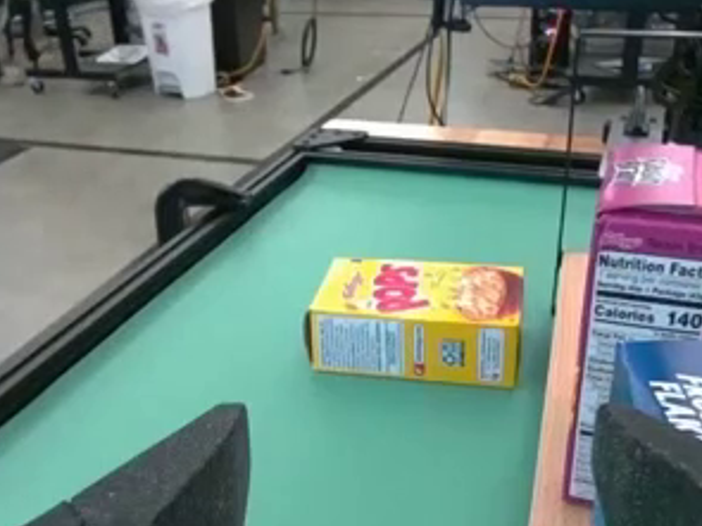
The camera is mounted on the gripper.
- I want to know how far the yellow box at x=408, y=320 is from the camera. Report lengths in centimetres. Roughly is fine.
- 43 centimetres
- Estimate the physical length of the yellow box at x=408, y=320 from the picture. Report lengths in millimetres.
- 119 millimetres
